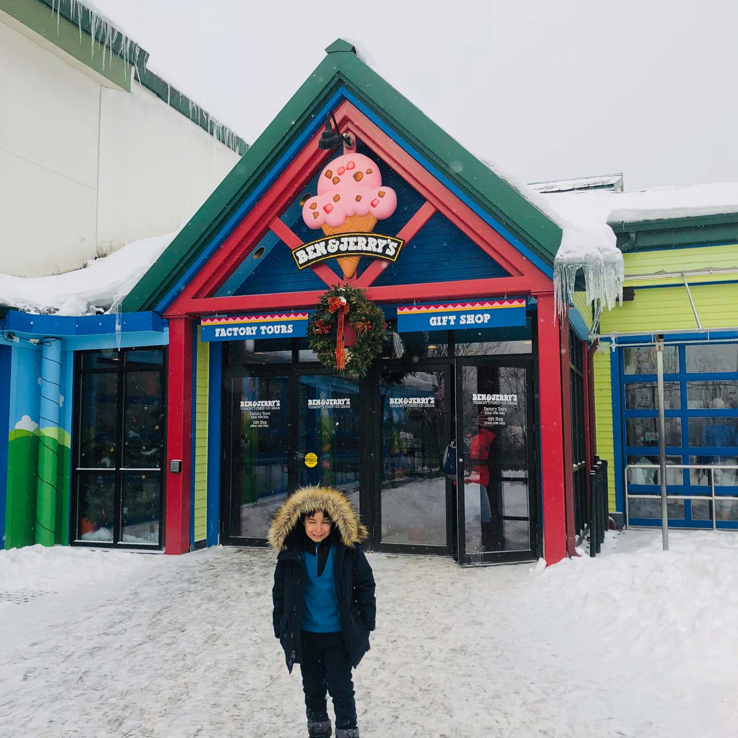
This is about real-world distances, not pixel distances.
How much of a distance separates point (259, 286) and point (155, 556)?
144 inches

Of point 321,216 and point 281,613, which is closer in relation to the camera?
point 281,613

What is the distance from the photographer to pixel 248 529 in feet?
29.2

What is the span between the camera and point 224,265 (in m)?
8.44

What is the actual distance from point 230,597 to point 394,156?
5214 mm

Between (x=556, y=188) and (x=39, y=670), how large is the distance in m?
14.8

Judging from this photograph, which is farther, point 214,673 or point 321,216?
point 321,216

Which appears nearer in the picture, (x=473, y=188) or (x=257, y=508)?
(x=473, y=188)

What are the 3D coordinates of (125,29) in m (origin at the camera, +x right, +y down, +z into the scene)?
(-4.48, -6.25, 12.19)

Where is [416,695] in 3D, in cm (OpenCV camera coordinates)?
(30, 207, 419)

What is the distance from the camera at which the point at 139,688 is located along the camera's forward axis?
4.33m

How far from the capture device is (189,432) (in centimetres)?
855

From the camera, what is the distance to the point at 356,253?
25.6ft

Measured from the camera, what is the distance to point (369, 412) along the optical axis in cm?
849

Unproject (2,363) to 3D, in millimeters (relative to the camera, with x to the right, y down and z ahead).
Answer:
(-4794, -68, 8656)

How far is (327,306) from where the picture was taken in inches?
303

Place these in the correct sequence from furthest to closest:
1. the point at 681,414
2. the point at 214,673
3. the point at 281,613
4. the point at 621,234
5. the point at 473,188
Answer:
the point at 681,414 → the point at 621,234 → the point at 473,188 → the point at 214,673 → the point at 281,613

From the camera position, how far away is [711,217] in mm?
8391

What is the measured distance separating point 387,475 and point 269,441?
1.69 m

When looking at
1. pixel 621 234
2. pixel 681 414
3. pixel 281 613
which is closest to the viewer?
pixel 281 613

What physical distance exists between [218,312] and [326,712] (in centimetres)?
600

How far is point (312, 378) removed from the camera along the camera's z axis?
28.8 ft

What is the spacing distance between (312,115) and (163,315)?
316 cm
